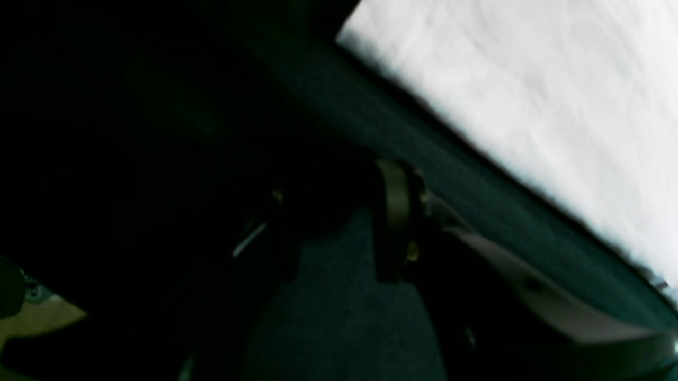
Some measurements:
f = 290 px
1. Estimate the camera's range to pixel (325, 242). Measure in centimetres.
12.1 cm
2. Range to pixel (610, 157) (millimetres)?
158 mm
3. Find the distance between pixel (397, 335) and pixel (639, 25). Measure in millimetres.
235 mm
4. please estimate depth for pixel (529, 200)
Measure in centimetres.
14.7 cm
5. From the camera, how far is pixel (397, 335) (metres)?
0.130 m
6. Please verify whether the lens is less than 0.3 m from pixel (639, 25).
yes
